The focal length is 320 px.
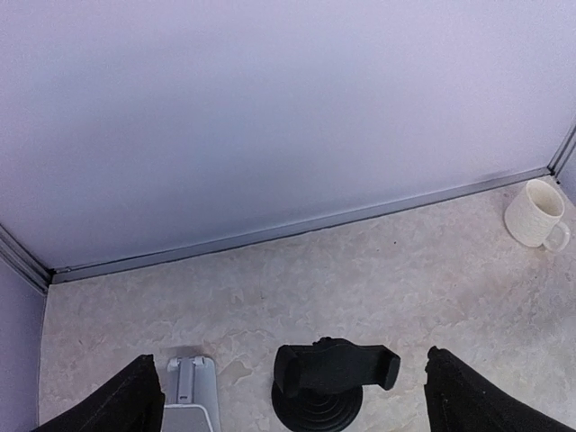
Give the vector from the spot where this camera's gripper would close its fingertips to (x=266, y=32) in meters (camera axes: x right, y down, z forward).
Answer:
(-0.024, -0.241, 0.198)

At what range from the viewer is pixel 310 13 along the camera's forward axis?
0.286 metres

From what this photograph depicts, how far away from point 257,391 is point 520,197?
0.527 m

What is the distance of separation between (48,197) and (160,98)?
0.776 ft

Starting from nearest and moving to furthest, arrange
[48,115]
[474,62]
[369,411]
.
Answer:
[48,115] → [369,411] → [474,62]

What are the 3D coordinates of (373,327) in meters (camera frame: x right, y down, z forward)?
(0.117, 0.151, 0.408)

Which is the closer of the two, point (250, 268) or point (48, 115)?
point (48, 115)

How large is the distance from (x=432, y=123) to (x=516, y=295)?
1.019 feet

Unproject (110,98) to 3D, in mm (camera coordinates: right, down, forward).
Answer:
(-198, -131, 299)

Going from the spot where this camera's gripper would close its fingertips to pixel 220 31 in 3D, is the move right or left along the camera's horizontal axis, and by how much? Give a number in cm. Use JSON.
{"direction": "left", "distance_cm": 7.1}

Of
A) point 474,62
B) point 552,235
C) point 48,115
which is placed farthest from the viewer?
point 552,235

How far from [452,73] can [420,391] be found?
17.05 inches

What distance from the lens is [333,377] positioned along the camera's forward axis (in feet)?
0.581

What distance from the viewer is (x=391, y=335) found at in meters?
0.398

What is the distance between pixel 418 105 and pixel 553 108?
0.371m

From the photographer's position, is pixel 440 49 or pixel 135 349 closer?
pixel 440 49

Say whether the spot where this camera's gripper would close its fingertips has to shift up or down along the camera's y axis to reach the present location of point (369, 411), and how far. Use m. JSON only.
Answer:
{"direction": "down", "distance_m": 0.191}

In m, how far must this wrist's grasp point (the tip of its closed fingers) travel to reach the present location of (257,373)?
0.321

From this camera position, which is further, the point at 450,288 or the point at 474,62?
the point at 450,288

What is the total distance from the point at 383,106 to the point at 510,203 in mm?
370

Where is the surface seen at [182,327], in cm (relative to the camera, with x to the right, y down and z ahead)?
(-15.1, 15.7, 41.7)

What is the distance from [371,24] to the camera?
306 millimetres

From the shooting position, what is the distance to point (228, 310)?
1.420 feet

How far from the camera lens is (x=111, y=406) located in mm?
63

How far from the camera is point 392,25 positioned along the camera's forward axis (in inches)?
12.20

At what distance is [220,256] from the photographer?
0.491m

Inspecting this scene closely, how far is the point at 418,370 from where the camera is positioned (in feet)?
1.191
